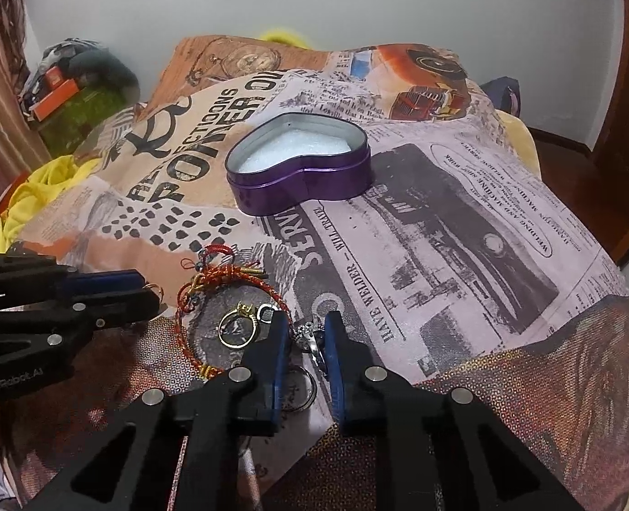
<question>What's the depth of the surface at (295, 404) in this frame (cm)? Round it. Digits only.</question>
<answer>10</answer>
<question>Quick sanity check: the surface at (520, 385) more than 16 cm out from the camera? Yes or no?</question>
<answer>No</answer>
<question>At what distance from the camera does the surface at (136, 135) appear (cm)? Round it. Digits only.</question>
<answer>27</answer>
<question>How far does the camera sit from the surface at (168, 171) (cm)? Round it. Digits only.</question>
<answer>23</answer>
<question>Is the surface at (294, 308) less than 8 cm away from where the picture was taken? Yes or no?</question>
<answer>No</answer>
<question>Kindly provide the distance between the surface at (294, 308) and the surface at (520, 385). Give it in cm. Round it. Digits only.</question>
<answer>11</answer>
